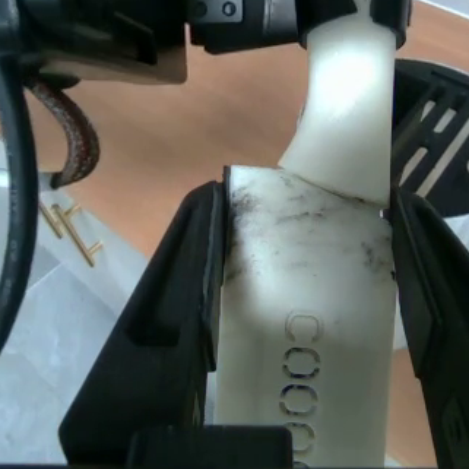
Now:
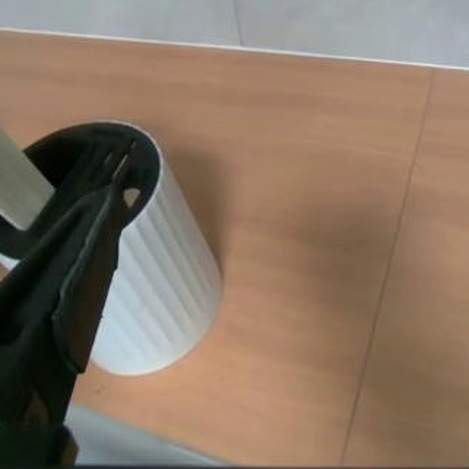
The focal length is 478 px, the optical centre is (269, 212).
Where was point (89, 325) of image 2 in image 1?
on the gripper
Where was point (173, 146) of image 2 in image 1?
hidden
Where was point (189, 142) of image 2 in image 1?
hidden
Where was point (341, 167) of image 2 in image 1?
out of view
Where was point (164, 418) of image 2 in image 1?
hidden
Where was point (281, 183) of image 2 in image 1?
out of view
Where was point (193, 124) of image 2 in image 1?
hidden
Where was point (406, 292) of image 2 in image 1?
out of view
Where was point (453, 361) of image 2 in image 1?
out of view
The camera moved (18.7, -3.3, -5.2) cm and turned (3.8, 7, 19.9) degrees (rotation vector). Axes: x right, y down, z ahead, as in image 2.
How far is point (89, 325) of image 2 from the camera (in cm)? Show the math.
In image 1: it moves with the camera, so can't triangulate
Depth by eye ≈ 9.8 cm
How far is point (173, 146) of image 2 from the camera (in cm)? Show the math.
In image 1: hidden, so can't triangulate
Depth by eye ≈ 67.6 cm
